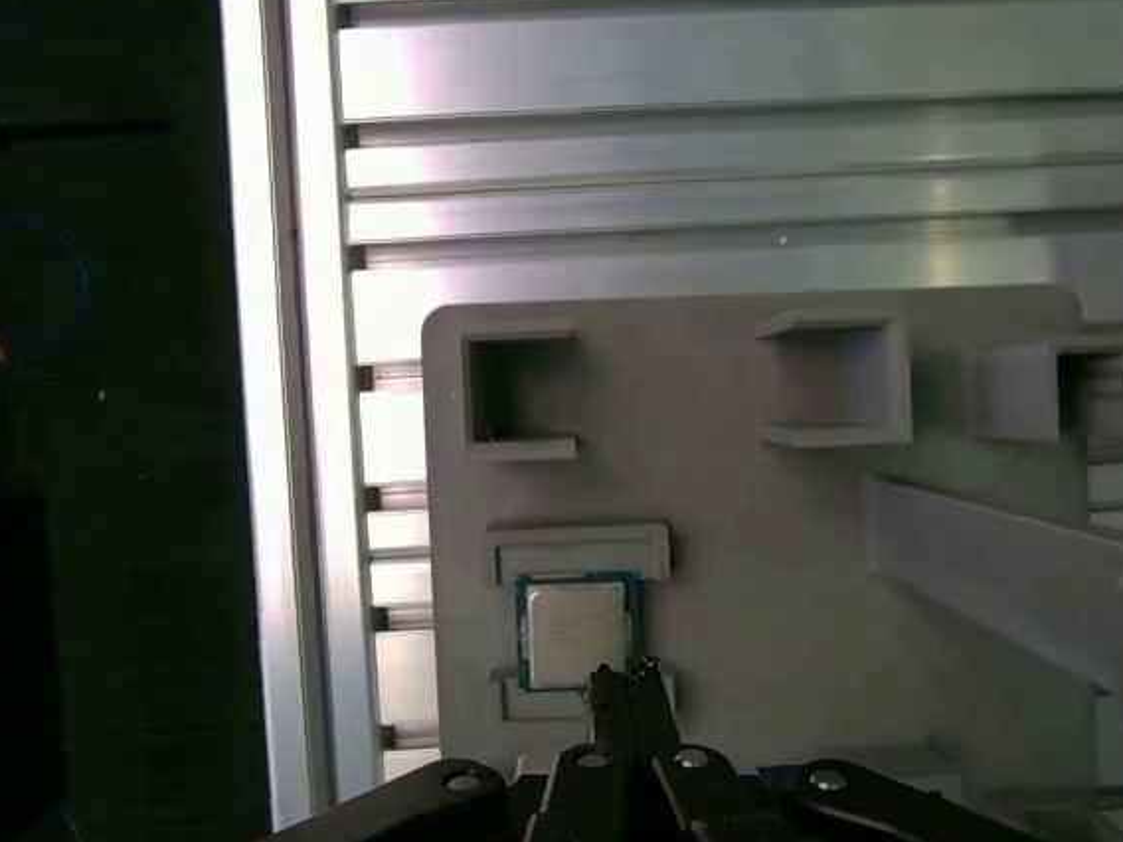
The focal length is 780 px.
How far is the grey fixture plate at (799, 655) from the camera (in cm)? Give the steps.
Real size ≈ 15.3 cm
Opposite edges: (750, 297), (766, 764)
Apparent size = sqrt((766 - 750)^2 + (764 - 297)^2) = 467 px
Depth = focal length * real size / apparent size = 780 * 15.3 / 467 = 25.6 cm
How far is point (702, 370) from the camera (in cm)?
25.4
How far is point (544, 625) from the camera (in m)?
0.24
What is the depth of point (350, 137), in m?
0.26
